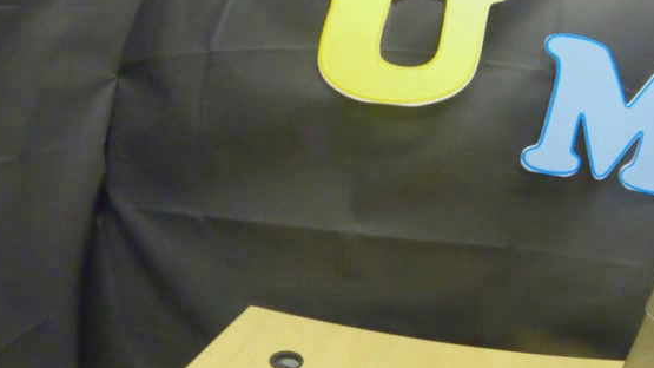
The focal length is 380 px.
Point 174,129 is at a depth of 79.7 cm.
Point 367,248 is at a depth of 72.5 cm.
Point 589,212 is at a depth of 59.6 cm.
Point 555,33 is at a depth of 58.5 cm.
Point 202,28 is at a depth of 76.4 cm.
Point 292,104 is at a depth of 73.6 cm.
